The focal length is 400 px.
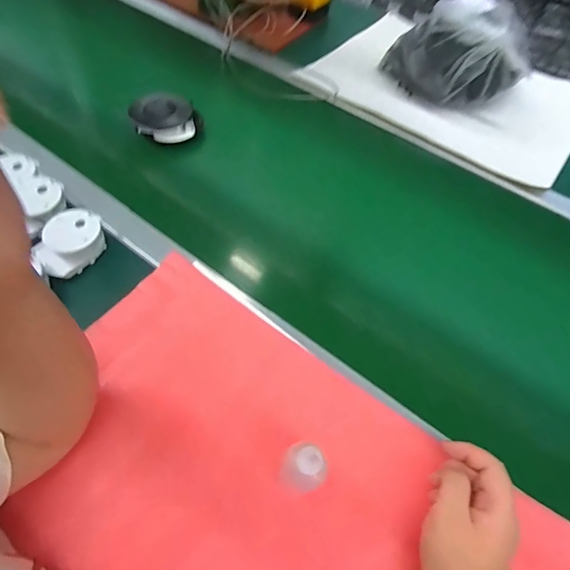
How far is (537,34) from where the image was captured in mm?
1610

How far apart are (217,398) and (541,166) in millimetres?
686

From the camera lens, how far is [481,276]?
0.787 m

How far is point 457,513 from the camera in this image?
0.306m

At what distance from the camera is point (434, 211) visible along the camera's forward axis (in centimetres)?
78.5

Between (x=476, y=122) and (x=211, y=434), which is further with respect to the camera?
(x=476, y=122)

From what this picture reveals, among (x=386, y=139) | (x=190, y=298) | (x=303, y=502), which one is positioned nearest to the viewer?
(x=303, y=502)

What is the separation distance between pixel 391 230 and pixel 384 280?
0.107 metres

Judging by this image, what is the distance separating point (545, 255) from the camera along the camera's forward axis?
2.391 feet

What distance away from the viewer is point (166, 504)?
35.0cm

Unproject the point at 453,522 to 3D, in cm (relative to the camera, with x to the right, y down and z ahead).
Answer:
(12.6, 17.9, 30.4)

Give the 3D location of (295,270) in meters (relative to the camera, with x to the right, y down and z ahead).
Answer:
(0.022, -0.030, 0.855)

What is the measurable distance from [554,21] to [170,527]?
2.064 m

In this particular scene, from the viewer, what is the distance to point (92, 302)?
1.604ft

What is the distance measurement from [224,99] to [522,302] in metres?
0.698

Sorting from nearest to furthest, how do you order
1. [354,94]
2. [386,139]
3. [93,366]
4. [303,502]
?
[93,366] → [303,502] → [386,139] → [354,94]

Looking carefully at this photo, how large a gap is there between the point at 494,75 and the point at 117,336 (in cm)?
72.1

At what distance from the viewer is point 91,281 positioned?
49.8 centimetres

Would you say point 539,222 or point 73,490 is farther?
point 539,222

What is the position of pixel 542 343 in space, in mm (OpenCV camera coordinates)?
(468, 106, 735)

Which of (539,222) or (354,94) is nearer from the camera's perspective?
(539,222)

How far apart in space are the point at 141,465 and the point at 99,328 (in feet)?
0.500

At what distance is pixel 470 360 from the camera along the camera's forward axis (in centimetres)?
79.5
